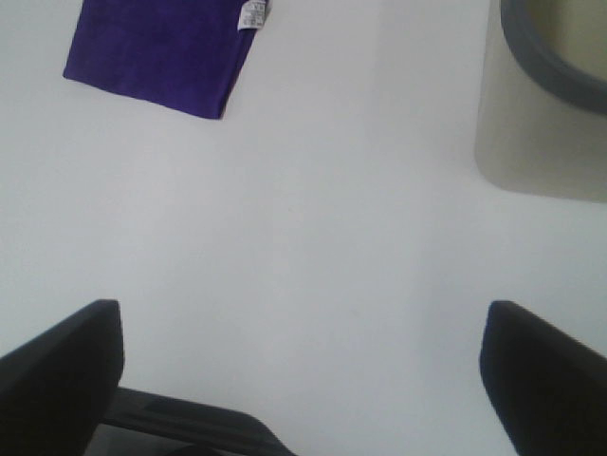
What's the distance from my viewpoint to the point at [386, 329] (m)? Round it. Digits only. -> 0.39
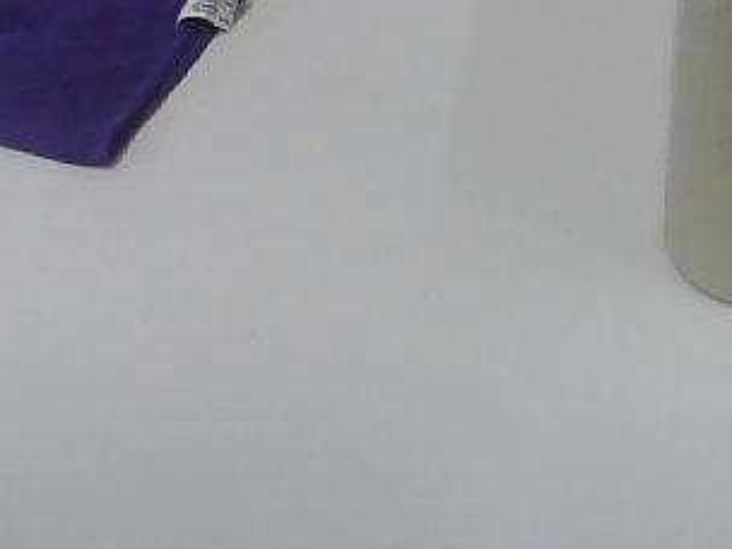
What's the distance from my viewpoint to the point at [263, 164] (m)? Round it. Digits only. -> 0.51
